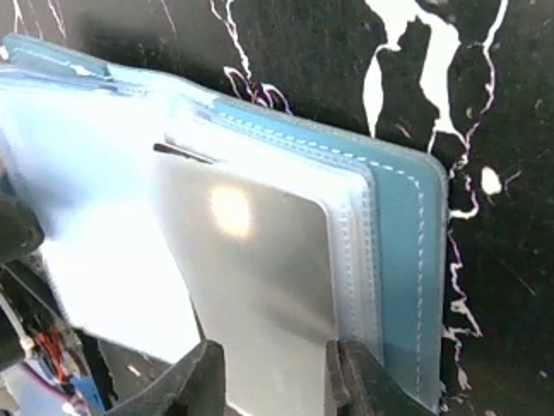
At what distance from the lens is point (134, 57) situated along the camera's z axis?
18.5 centimetres

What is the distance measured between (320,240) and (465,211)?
3.2 centimetres

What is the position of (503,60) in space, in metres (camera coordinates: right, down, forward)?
(0.033, -0.021, 0.099)

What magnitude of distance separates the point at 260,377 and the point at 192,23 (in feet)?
0.300

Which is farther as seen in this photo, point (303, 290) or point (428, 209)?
point (303, 290)

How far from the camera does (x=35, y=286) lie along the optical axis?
0.392m

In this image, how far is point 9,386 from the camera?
717 millimetres

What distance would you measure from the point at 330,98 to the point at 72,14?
106mm

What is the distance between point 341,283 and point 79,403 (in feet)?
1.284

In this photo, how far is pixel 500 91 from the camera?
0.102 m

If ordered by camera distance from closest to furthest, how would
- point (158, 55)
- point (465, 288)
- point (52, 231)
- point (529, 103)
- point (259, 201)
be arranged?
1. point (529, 103)
2. point (465, 288)
3. point (259, 201)
4. point (158, 55)
5. point (52, 231)

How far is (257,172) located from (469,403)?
0.215 feet

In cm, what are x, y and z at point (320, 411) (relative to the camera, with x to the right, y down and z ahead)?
(1.1, 5.2, 16.7)

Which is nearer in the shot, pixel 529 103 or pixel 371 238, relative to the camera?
pixel 529 103

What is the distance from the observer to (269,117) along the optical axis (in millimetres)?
142

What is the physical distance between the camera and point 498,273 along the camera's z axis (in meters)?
0.116

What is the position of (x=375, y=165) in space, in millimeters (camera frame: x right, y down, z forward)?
(18, -7, 121)

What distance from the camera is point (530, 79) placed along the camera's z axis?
3.80 inches

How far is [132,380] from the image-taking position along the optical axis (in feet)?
1.123

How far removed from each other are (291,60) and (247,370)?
3.51 inches

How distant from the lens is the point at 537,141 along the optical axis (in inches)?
3.92

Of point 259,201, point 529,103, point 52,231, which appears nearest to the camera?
point 529,103

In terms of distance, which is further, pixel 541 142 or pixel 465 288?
pixel 465 288
